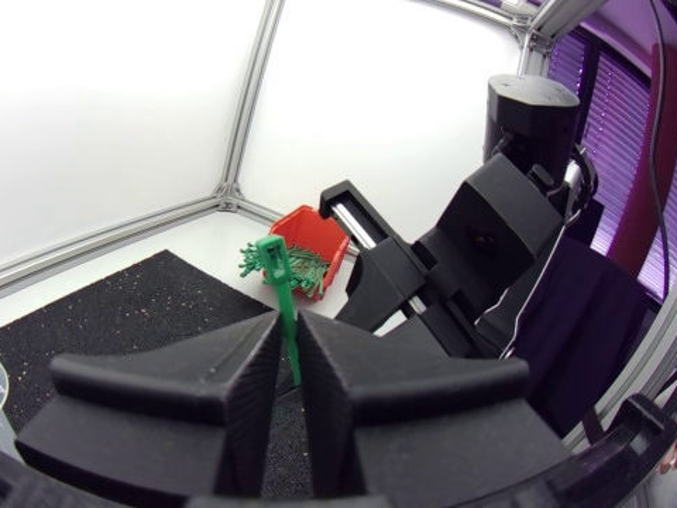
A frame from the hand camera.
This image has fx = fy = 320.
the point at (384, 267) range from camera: 14.8 cm
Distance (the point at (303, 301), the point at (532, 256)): 56.9 cm
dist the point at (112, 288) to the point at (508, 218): 55.4 cm
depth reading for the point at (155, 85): 51.1 cm
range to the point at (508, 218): 10.6 cm
